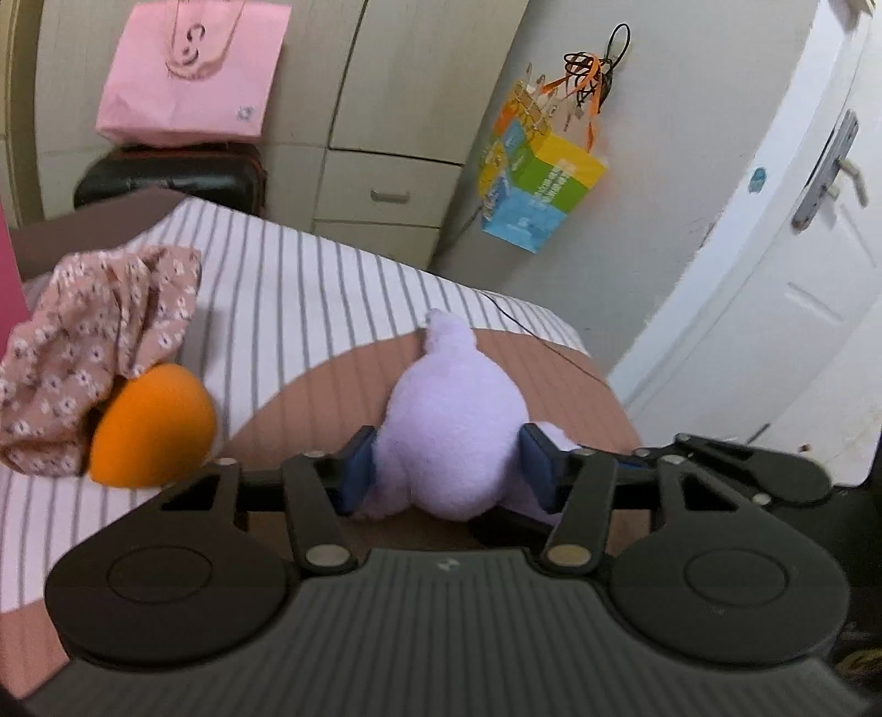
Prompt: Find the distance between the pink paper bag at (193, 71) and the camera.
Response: Its depth is about 46.9 cm.

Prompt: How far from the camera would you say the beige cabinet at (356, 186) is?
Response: Somewhere near 89.4 cm.

